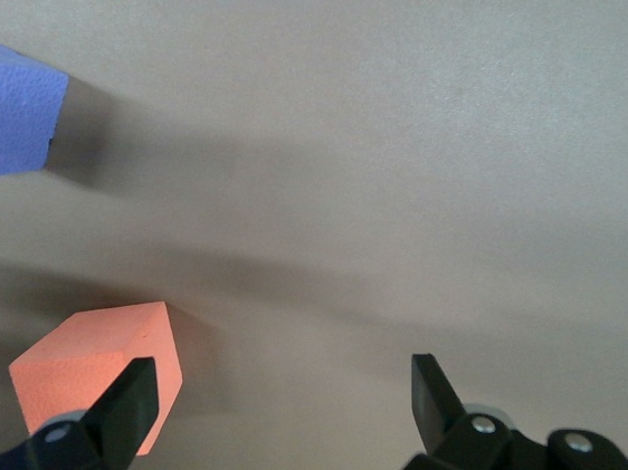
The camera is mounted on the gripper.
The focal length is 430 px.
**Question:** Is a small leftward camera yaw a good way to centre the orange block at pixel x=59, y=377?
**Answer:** yes

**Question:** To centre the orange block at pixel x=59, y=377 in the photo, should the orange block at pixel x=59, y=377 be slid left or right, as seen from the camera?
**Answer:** right

